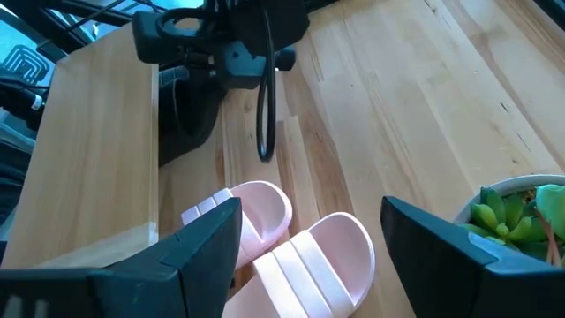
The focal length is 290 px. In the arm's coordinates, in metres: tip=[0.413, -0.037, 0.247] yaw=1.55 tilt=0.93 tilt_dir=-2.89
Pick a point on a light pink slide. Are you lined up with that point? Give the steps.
Light pink slide: at (311, 283)
Going straight down, the gripper lands at: (375, 281)
Gap right in the image ~ -0.059 m
Gap up in the image ~ -0.004 m
Image right, in the arm's axes = (cos(yaw), sin(yaw)) = (cos(1.55), sin(1.55)) = (0.021, 1.000)
Image up, in the arm's axes = (-sin(yaw), cos(yaw)) = (-1.000, 0.021)
Move = gap right * image right + gap up * image up = -0.059 * (0.021, 1.000) + (-0.004) * (-1.000, 0.021) = (0.003, -0.059) m
Goal = tip + move = (0.413, -0.037) + (0.003, -0.059) = (0.416, -0.096) m
Length of the move = sqrt(0.003**2 + (-0.059)**2) = 0.059 m
Lined up (within 0.02 m)? 0.059 >= 0.02, so no
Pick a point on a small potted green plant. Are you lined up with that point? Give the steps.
Small potted green plant: at (515, 212)
Going straight down, the gripper lands at: (375, 281)
Gap right in the image ~ 0.106 m
Gap up in the image ~ 0.024 m
Image right, in the arm's axes = (cos(yaw), sin(yaw)) = (cos(1.55), sin(1.55)) = (0.021, 1.000)
Image up, in the arm's axes = (-sin(yaw), cos(yaw)) = (-1.000, 0.021)
Move = gap right * image right + gap up * image up = 0.106 * (0.021, 1.000) + 0.024 * (-1.000, 0.021) = (-0.022, 0.107) m
Goal = tip + move = (0.413, -0.037) + (-0.022, 0.107) = (0.391, 0.070) m
Length of the move = sqrt((-0.022)**2 + 0.107**2) = 0.109 m
Lined up (within 0.02 m)? 0.109 >= 0.02, so no
